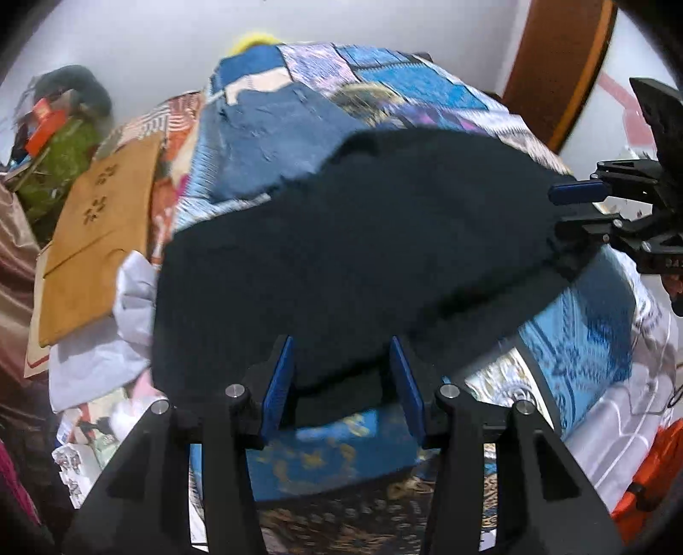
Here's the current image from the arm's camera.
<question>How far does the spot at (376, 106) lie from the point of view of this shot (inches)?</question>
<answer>14.5 in.</answer>
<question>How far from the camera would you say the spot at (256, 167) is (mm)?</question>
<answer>338 mm.</answer>
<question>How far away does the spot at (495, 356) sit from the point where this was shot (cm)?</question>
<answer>12.8 cm.</answer>
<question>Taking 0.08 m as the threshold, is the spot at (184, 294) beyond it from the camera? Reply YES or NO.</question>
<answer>YES.</answer>
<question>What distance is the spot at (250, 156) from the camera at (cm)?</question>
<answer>36.3 cm.</answer>
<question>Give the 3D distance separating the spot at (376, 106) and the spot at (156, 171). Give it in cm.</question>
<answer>48.0 cm.</answer>
